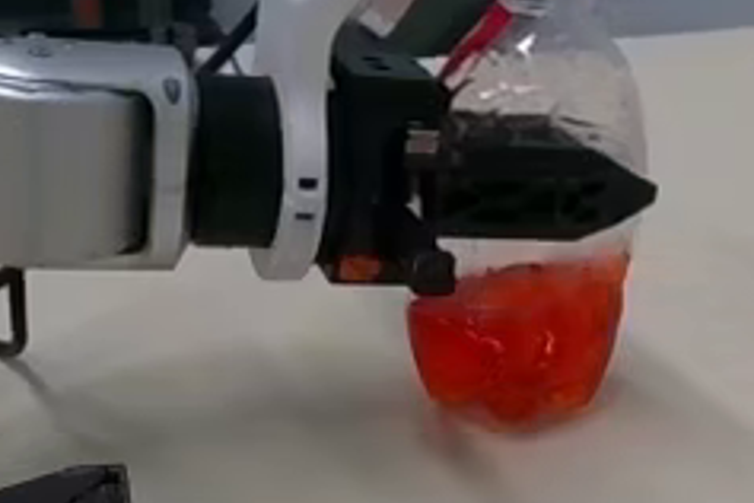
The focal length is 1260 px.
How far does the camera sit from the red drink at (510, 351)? It's about 39.0 cm away.
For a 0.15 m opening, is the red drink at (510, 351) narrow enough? yes
